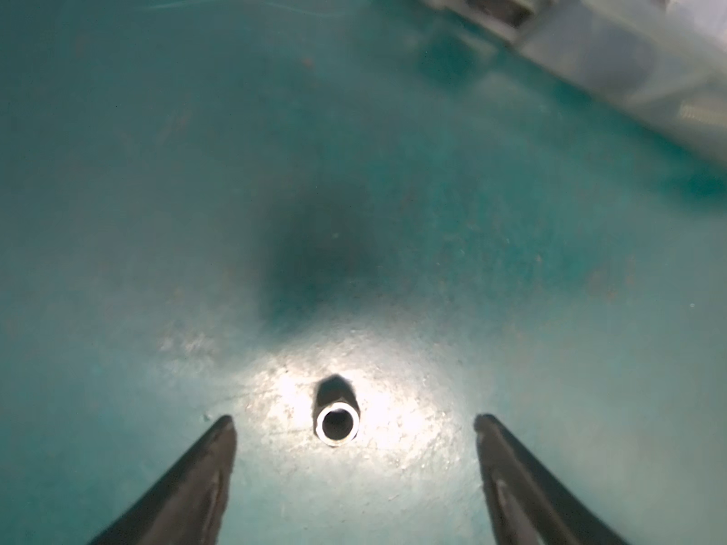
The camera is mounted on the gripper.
**what is distance of pixel <595, 420> to the camera
Measure in centimeters.**
18.7 cm

**Depth-wise, pixel <101, 145> or pixel <632, 171>: which comes first?**
Pixel <101, 145>

**From where the camera stands, is pixel <484, 387> or pixel <310, 138> closer?**
Pixel <310, 138>

**How far does pixel <568, 192> lie from the point of view of this shot in centimeters?**
16.5 cm

